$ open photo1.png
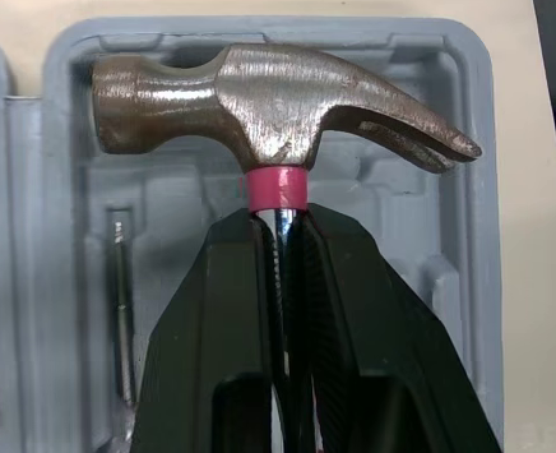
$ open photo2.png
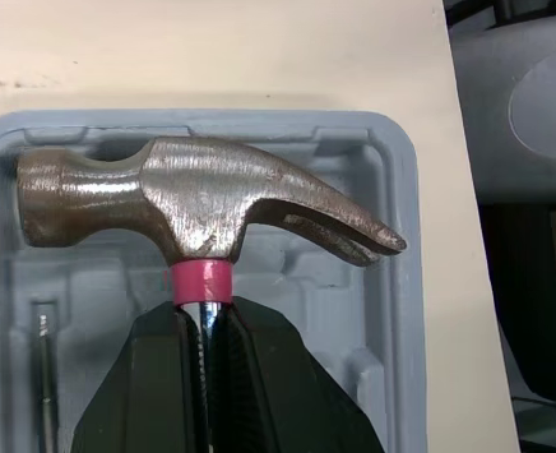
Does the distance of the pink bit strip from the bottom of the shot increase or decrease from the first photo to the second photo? decrease
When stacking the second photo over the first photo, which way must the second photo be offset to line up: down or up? up
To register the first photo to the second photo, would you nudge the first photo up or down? down
